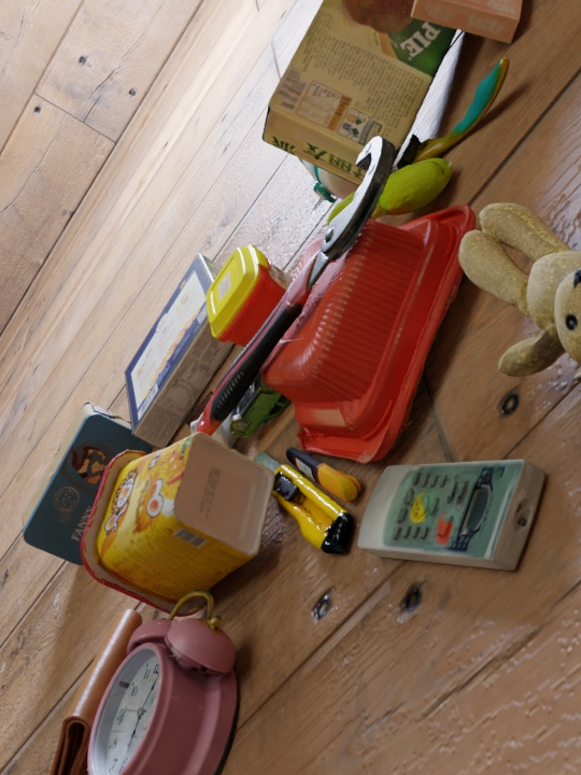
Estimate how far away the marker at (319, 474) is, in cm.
70.7
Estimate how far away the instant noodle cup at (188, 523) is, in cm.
75.4
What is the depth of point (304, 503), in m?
0.72
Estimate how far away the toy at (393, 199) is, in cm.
76.4
